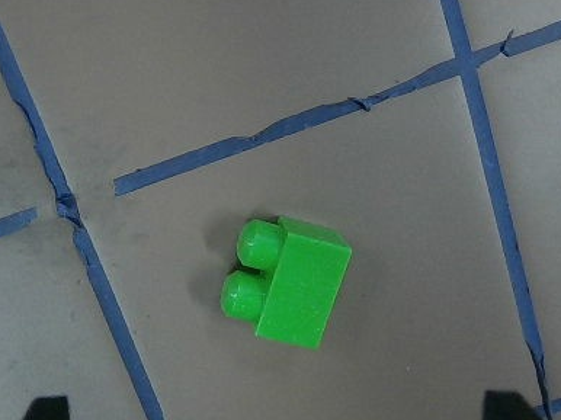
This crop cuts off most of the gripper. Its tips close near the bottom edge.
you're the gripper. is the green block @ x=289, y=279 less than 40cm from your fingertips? Yes
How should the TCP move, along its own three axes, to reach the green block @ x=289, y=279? Right by 2.4cm, down by 2.4cm, forward by 20.9cm
